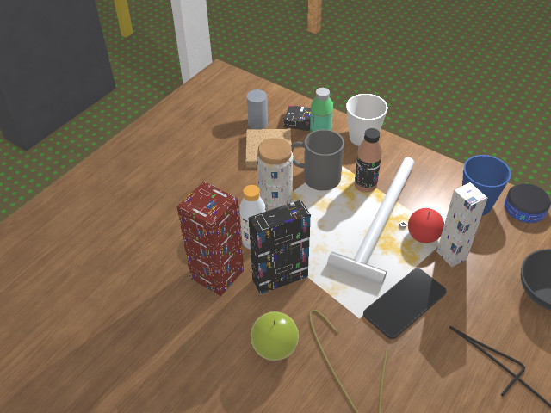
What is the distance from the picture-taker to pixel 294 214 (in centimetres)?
107.5

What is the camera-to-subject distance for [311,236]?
127.5 centimetres

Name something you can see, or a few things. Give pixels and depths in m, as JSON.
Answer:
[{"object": "phone", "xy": [404, 303], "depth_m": 1.155}]

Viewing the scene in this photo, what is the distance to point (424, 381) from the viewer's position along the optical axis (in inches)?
41.75

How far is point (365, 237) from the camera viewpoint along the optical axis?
1246 millimetres

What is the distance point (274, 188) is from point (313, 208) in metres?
0.111

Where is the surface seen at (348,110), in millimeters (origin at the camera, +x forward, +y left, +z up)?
(1396, -159, 210)

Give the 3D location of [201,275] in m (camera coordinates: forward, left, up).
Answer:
(1.173, 0.137, -0.128)

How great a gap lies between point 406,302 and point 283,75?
2.130m

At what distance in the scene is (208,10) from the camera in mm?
3524

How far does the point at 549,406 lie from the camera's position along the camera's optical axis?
1.025 metres

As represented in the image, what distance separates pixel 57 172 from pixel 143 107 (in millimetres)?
520

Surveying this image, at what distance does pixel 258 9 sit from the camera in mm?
3524

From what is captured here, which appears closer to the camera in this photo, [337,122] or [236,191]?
[236,191]

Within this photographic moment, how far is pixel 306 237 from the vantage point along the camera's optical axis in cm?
111.6

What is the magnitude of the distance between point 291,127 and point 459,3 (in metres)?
2.467

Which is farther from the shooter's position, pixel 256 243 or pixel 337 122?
pixel 337 122

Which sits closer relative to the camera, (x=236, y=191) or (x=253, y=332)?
(x=253, y=332)
